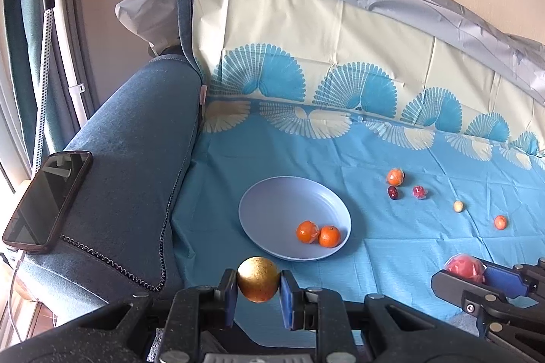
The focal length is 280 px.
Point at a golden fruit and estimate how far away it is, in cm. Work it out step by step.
Position in the image: (258, 273)
Edges: (258, 257), (258, 302)
Size in pixels = 302 - 257 = 45 px
Real size ≈ 2.3 cm
Distance = focal length * real size / size in pixels = 280 * 2.3 / 45 = 14.3 cm
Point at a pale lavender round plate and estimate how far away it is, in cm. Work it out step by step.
Position in the image: (272, 208)
Edges: (239, 218), (350, 218)
Size in pixels = 350 - 239 = 111 px
Real size ≈ 19.7 cm
Distance = focal length * real size / size in pixels = 280 * 19.7 / 111 = 49.7 cm
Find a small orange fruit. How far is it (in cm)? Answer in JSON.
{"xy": [308, 230], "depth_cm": 45.3}
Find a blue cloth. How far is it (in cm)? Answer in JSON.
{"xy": [401, 241], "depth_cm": 48.5}
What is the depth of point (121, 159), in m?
0.359
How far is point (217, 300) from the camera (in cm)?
10.3
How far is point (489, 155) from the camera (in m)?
0.752
